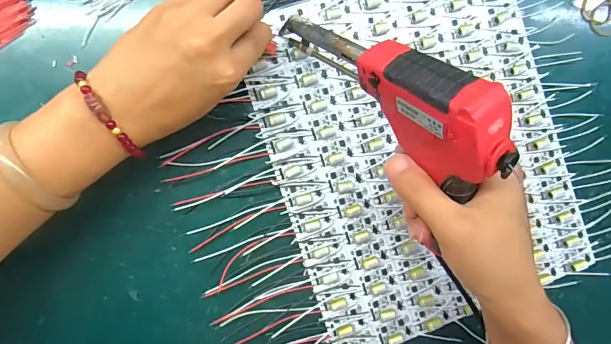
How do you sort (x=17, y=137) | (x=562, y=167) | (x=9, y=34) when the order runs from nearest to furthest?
(x=17, y=137) → (x=9, y=34) → (x=562, y=167)

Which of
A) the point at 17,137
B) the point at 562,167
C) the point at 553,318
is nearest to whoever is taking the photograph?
the point at 17,137

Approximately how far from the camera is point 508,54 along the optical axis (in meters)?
0.329

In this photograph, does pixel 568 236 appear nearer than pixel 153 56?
No

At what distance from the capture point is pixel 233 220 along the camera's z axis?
0.321m

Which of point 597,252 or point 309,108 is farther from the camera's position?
point 597,252

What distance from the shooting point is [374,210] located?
0.330 metres

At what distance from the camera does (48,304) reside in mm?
309

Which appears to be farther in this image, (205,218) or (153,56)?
(205,218)

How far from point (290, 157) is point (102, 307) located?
184 mm

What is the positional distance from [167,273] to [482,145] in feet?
0.825

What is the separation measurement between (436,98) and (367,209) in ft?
0.521

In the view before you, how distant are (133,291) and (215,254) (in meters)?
0.068

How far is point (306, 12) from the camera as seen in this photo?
0.314 m

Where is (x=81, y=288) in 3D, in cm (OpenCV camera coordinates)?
(-17.1, 8.8, 31.1)

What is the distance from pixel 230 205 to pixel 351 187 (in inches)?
3.87

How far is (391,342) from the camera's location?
0.333 m

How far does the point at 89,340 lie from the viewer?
31.3cm

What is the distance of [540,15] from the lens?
1.072ft

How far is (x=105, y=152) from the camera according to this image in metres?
0.247

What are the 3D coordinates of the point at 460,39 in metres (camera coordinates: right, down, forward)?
(0.132, -0.112, 0.323)

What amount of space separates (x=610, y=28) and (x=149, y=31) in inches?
14.92

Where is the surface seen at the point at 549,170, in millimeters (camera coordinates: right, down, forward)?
(214, -2, 340)
